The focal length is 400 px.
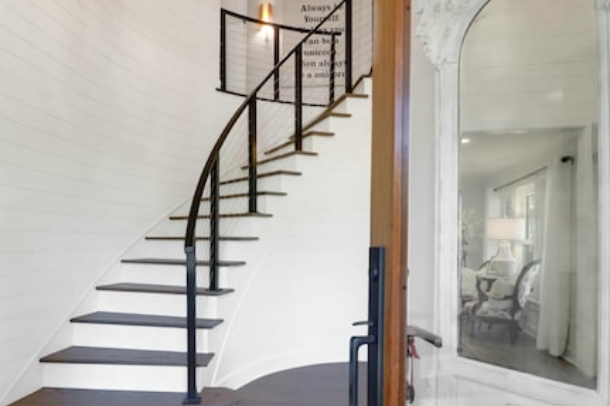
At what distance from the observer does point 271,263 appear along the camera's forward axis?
3.40 metres

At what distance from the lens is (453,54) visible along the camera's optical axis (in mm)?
1277

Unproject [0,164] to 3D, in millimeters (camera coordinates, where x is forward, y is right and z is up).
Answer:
(2040, -1690, 214)

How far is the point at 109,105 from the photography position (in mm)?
3163

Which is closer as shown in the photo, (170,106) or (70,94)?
(70,94)

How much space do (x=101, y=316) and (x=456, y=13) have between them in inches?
110

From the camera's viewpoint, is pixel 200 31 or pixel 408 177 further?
pixel 200 31

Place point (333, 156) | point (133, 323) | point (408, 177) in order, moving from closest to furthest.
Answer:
point (408, 177) < point (133, 323) < point (333, 156)

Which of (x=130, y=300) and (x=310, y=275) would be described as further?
(x=310, y=275)

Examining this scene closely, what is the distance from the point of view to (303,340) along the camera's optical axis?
3.51m

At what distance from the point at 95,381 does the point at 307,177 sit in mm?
2406

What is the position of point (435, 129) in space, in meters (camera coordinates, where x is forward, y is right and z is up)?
(1.19, 0.35, 0.20)

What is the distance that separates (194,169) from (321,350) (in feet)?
7.54

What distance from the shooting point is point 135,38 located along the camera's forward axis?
350cm

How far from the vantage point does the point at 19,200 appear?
217 centimetres

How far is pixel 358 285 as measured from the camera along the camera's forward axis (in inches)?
146

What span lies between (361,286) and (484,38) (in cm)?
268

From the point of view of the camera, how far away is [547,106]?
1.22m

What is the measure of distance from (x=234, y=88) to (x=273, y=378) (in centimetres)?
348

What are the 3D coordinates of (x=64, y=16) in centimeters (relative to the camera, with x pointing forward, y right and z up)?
(266, -165, 127)

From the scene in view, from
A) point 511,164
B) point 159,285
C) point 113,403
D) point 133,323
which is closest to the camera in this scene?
point 511,164

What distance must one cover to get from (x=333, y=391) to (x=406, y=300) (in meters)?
2.45

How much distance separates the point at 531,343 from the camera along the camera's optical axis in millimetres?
1091
